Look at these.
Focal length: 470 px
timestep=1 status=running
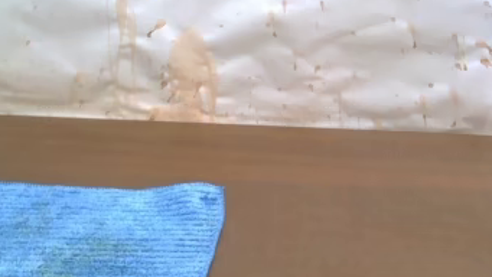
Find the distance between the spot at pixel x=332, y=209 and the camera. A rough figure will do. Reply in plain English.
The distance between the lens and the spot at pixel x=332, y=209 is 44 cm.
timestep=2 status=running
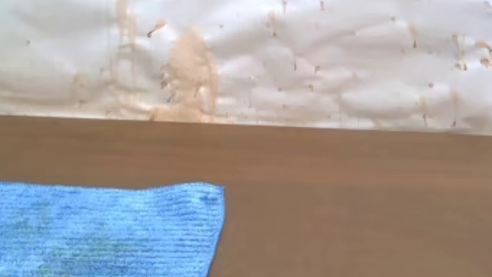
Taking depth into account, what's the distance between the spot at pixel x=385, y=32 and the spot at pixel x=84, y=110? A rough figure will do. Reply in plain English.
In the real scene, the spot at pixel x=385, y=32 and the spot at pixel x=84, y=110 are separated by 41 cm, point to point.
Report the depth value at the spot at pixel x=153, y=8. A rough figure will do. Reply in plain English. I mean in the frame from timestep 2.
Relative to the camera, the spot at pixel x=153, y=8 sits at a depth of 59 cm.
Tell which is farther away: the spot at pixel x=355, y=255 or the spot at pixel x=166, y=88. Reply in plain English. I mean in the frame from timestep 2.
When the spot at pixel x=355, y=255 and the spot at pixel x=166, y=88 are compared by camera distance, the farther is the spot at pixel x=166, y=88.
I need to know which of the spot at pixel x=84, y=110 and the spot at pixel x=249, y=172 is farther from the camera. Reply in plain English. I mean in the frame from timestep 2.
Of the spot at pixel x=84, y=110 and the spot at pixel x=249, y=172, the more remote from the camera is the spot at pixel x=84, y=110.
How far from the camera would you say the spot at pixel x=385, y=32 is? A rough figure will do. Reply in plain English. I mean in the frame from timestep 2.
Relative to the camera, the spot at pixel x=385, y=32 sits at a depth of 57 cm.
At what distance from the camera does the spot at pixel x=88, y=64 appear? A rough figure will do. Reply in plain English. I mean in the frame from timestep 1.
The depth of the spot at pixel x=88, y=64 is 62 cm.
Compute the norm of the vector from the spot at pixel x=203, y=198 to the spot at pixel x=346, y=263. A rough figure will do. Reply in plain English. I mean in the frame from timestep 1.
The straight-line distance between the spot at pixel x=203, y=198 and the spot at pixel x=346, y=263 is 15 cm.
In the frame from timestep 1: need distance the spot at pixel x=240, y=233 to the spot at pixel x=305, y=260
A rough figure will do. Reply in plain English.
In the real scene, the spot at pixel x=240, y=233 and the spot at pixel x=305, y=260 are separated by 7 cm, point to point.
